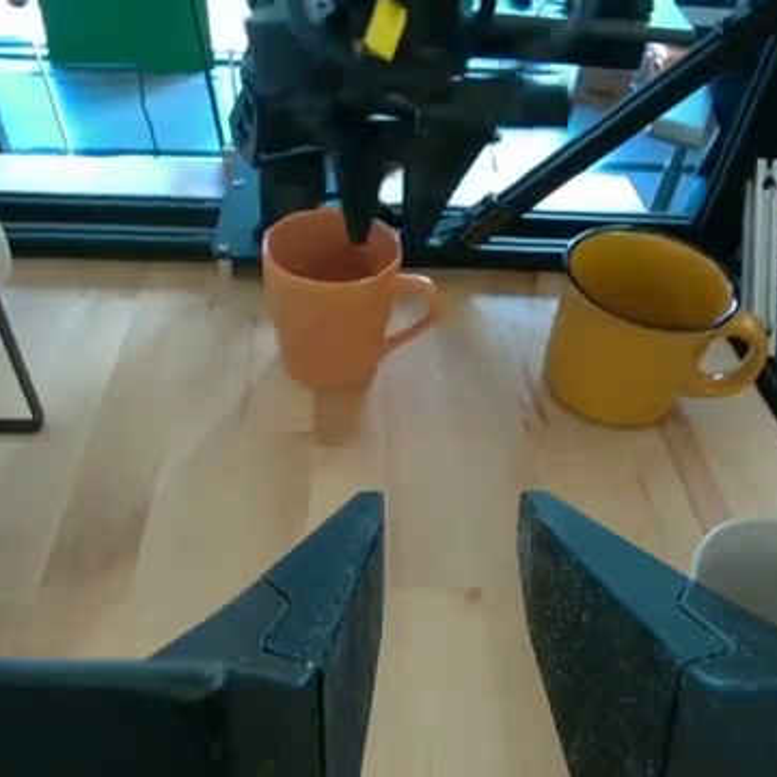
**Estimate the camera's range to the orange mug near x=333, y=296. Round it.**
42 centimeters

**is it lined up with the orange mug near x=333, y=296 within 2.9 centimeters or not**
no

